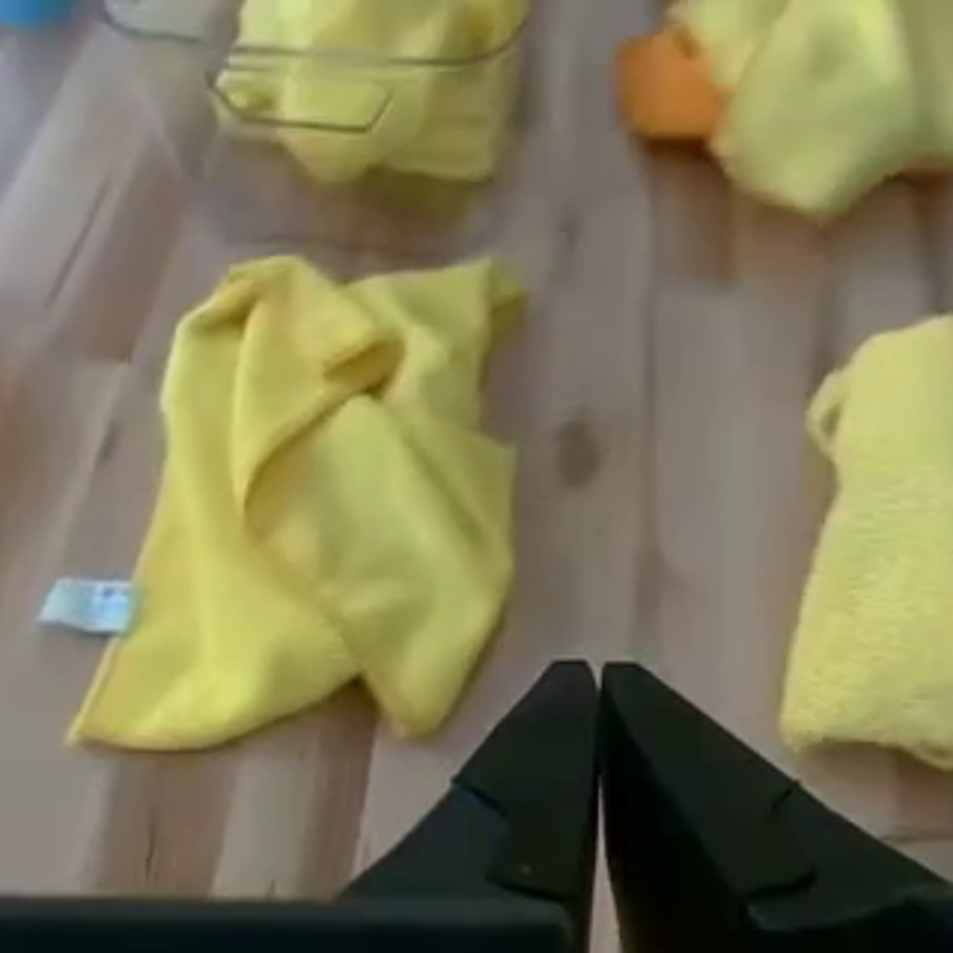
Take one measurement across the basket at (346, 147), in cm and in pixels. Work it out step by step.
Real size ≈ 18.5 cm
Opposite edges: (162, 129), (516, 129)
Size in pixels = 516 − 162 = 354 px
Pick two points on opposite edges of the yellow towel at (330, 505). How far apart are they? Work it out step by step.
Real size ≈ 13.4 cm
Opposite edges: (160, 500), (511, 511)
Size in pixels = √((511 − 160)² + (511 − 500)²) = 351 px
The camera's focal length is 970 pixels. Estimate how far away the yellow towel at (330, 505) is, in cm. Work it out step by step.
Distance = focal length × real size / size in pixels = 970 × 13.4 / 351 = 37.0 cm
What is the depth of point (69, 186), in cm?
47.5
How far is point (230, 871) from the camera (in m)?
0.318
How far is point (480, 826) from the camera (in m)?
0.068
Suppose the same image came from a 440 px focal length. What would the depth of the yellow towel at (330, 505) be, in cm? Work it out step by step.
Distance = focal length × real size / size in pixels = 440 × 13.4 / 351 = 16.8 cm
